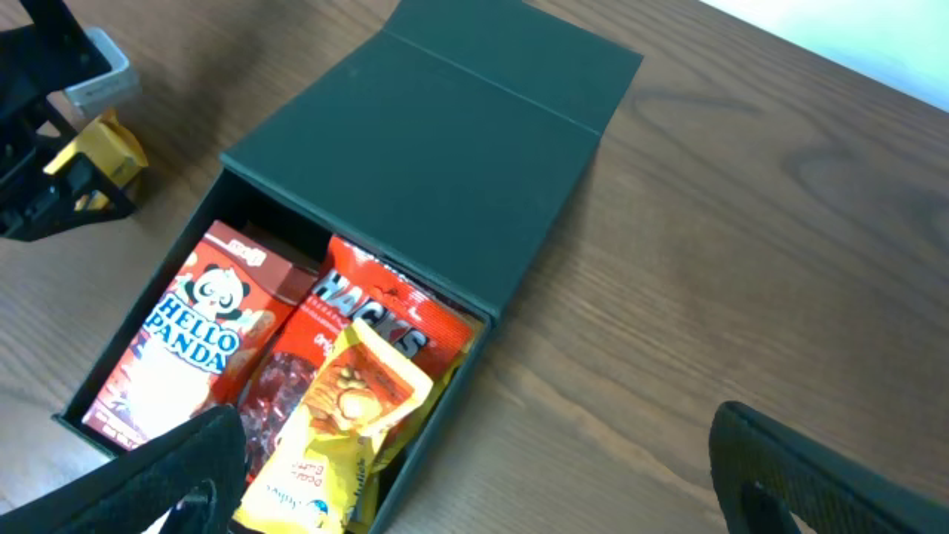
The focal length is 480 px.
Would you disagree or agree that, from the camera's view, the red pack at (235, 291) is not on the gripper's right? agree
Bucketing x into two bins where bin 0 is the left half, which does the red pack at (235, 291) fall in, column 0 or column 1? column 0
